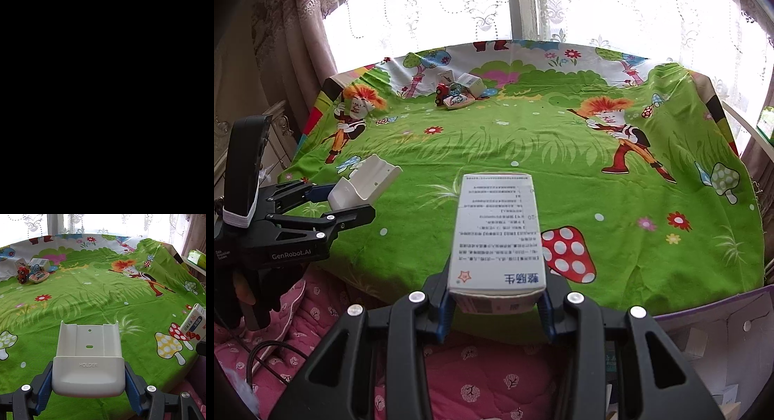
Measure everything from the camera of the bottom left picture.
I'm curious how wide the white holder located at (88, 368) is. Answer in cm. 6.0
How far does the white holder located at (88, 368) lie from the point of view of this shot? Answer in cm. 9.7
